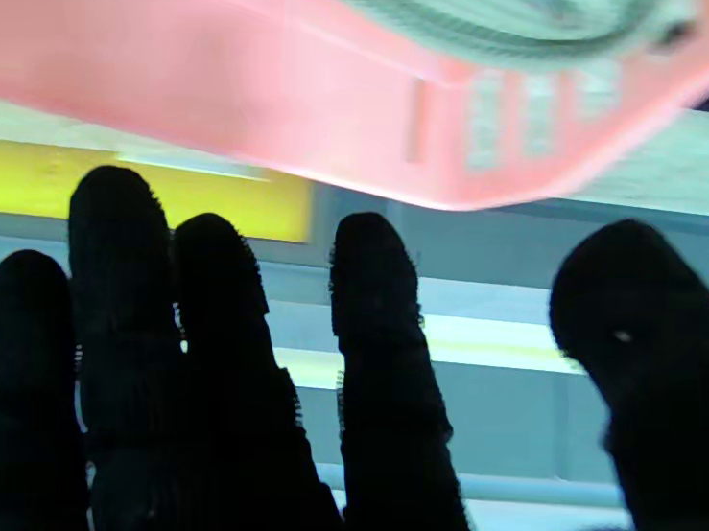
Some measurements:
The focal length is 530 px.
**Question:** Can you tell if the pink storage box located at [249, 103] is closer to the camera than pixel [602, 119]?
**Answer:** Yes.

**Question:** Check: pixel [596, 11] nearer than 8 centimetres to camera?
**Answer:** No.

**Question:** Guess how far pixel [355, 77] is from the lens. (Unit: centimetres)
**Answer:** 17.7 centimetres.

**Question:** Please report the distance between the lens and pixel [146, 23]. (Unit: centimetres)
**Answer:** 14.2 centimetres.

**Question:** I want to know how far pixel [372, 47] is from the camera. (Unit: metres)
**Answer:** 0.177 metres.

